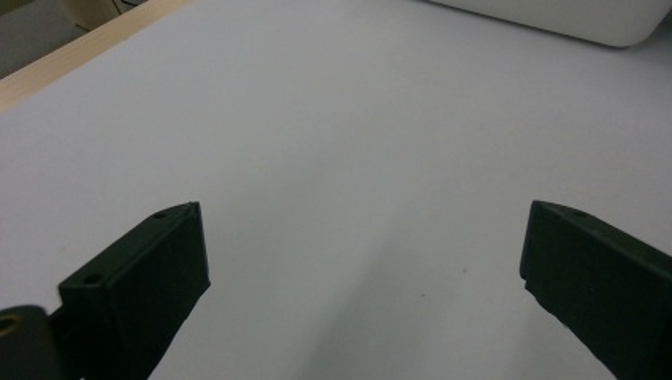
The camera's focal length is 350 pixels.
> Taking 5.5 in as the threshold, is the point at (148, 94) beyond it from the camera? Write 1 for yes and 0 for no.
1
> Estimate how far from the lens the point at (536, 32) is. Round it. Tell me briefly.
Around 12 in.
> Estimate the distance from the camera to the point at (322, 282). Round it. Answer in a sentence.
Its depth is about 7 in.
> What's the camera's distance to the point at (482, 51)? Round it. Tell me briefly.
About 11 in from the camera.
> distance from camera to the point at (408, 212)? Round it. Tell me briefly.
8 in.
